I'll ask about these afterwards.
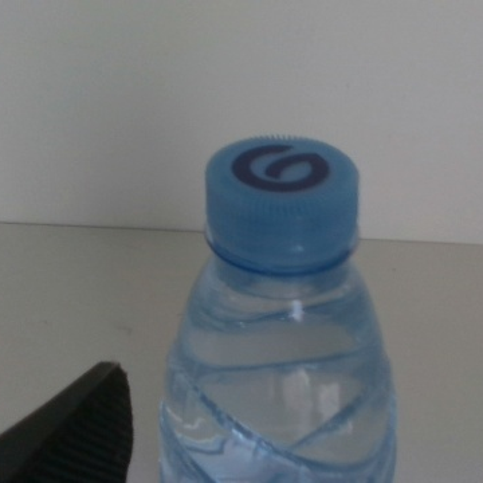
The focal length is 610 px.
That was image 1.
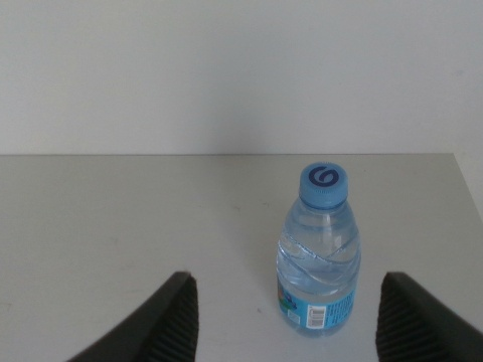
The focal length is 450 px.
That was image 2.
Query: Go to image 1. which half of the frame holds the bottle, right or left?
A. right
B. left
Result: A. right
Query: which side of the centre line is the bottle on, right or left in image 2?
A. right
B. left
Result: A. right
